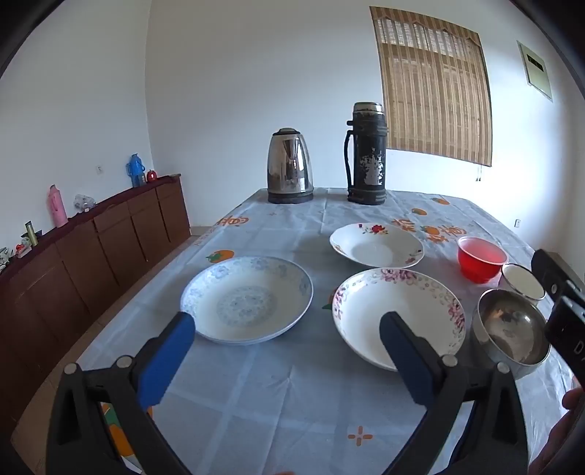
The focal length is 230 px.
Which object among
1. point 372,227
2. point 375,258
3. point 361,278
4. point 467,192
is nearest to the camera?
point 361,278

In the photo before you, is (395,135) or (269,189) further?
(395,135)

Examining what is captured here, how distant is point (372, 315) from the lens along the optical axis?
26.4cm

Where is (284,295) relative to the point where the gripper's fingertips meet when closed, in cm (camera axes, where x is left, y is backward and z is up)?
(0.2, -17.6, -2.8)

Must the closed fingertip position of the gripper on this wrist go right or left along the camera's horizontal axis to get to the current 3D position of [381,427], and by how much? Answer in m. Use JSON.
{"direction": "right", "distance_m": 0.085}

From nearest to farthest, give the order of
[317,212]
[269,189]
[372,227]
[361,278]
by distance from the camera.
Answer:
[361,278] → [372,227] → [317,212] → [269,189]

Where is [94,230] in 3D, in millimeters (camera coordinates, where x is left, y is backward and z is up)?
(1520, -1287, 154)

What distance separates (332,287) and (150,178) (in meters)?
2.461

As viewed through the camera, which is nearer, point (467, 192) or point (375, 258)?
point (375, 258)

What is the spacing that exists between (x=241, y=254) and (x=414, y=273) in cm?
31.4

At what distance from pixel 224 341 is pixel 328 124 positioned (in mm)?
1931

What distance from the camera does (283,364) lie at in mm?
216

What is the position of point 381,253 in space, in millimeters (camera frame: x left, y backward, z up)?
(-184, -403, -6)

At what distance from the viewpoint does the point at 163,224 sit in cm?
211.1

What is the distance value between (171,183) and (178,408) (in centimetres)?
245.2

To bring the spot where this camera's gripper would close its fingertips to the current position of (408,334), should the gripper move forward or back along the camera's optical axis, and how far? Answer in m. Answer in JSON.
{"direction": "back", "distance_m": 0.053}

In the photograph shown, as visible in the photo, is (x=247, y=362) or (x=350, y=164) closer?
(x=247, y=362)

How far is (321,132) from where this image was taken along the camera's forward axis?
1735mm

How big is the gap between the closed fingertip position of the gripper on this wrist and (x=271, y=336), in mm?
106

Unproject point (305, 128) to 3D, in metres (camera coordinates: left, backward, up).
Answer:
(-0.174, -1.752, 1.064)

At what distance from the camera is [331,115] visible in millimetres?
1639

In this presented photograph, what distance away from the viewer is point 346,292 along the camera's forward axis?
0.280 metres

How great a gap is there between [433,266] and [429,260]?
0.020 m

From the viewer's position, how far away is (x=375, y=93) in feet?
4.728

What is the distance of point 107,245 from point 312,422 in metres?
1.991

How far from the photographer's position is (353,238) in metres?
0.438

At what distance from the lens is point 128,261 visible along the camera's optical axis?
5.481 ft
